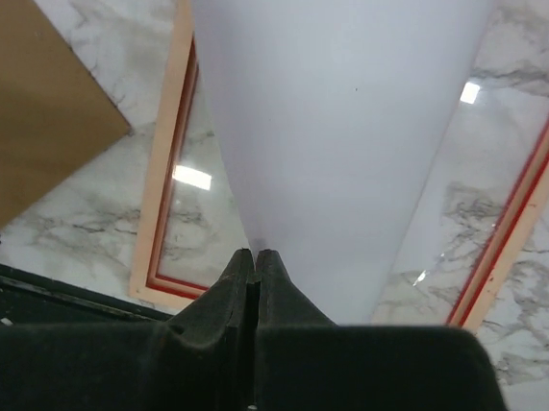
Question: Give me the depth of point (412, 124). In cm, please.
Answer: Close to 29.1 centimeters.

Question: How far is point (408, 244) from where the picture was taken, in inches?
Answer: Estimated at 14.0 inches.

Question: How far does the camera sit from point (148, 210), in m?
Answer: I'd say 0.342 meters.

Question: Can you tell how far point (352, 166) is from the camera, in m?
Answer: Around 0.279 meters.

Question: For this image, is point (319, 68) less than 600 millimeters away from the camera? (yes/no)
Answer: Yes

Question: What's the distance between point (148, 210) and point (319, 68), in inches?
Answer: Close to 7.6 inches.

